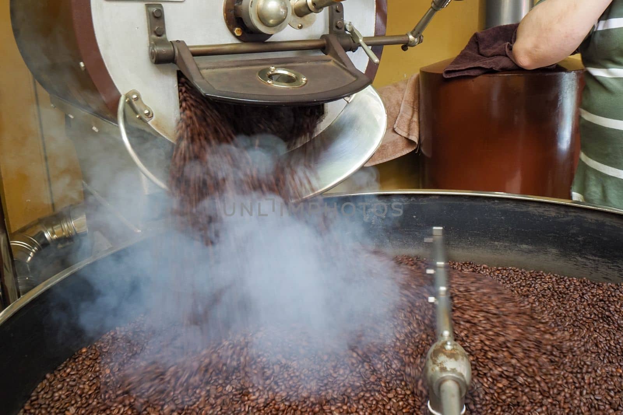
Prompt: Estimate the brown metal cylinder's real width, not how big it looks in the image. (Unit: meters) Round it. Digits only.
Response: 0.3

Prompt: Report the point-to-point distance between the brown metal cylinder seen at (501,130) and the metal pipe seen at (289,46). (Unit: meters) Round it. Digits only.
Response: 0.7

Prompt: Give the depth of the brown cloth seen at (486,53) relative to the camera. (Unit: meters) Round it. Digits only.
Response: 1.5

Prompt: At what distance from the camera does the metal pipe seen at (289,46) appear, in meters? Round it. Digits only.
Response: 1.0

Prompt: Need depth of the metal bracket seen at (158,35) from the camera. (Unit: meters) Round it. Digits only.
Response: 0.9

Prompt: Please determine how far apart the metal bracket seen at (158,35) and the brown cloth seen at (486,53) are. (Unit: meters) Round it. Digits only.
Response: 0.8

